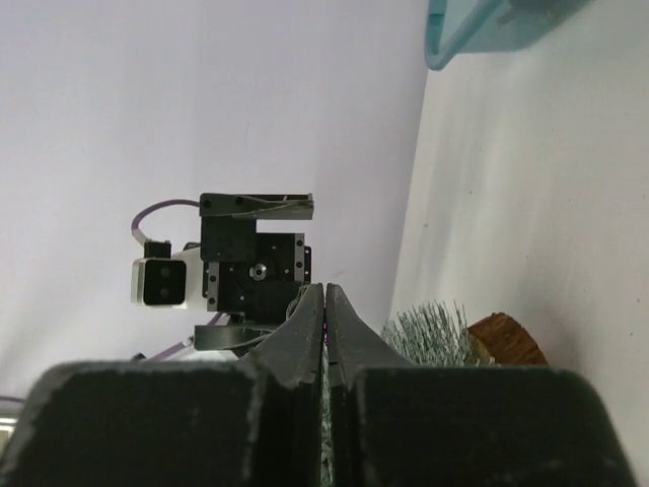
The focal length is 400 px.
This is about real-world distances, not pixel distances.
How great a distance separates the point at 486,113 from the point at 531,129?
115mm

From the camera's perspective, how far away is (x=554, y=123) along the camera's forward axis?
31.8cm

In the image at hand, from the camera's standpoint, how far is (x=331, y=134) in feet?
2.624

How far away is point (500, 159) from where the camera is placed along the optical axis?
1.330 feet

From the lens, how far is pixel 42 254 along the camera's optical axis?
0.834 m

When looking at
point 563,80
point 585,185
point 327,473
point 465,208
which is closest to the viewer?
point 327,473

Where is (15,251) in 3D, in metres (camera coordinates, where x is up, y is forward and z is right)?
(-0.010, 0.832, -0.666)

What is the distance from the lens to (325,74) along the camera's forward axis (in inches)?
30.56

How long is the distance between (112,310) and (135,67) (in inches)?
20.11

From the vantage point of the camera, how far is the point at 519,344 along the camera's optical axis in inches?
11.12

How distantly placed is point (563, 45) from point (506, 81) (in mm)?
96

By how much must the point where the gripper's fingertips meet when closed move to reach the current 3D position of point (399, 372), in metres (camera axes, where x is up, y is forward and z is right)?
(0.006, -0.115, 0.007)

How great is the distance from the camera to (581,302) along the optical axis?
26.2 cm

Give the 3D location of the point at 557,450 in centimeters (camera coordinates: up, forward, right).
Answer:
(-1.6, 3.0, 1.7)

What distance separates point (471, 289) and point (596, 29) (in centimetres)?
26.0

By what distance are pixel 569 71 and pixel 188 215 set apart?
70.5 cm

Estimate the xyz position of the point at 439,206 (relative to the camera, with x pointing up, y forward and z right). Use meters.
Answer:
(0.058, 0.581, 0.162)

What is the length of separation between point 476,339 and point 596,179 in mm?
137

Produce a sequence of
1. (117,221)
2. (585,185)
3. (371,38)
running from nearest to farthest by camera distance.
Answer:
(585,185)
(371,38)
(117,221)

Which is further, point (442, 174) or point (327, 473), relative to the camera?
point (442, 174)

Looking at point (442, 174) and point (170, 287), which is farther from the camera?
point (442, 174)

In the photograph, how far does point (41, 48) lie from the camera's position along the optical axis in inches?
29.58

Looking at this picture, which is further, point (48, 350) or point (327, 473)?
point (48, 350)

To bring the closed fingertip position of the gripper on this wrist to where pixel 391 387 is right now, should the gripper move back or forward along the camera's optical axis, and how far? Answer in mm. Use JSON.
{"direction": "back", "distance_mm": 116}

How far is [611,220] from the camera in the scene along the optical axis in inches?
9.60

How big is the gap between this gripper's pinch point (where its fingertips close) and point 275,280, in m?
0.218

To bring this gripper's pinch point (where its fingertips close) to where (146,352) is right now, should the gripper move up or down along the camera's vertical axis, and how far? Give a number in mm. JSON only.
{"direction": "down", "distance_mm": 222}
